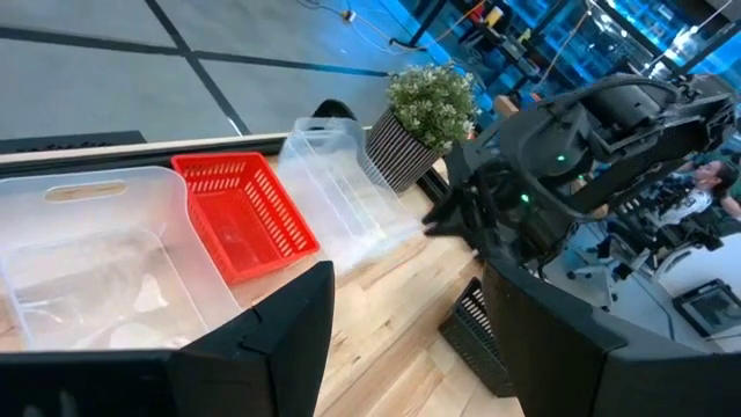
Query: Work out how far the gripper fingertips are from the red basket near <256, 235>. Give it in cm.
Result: ~39.1 centimetres
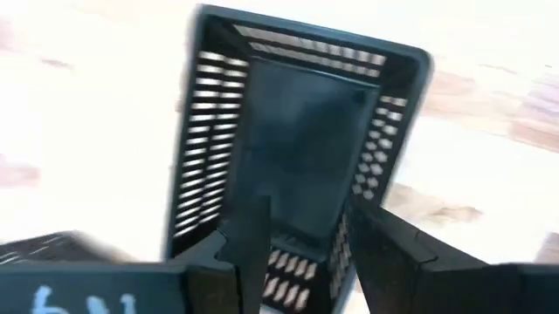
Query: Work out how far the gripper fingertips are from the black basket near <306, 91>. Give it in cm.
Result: ~10.4 centimetres
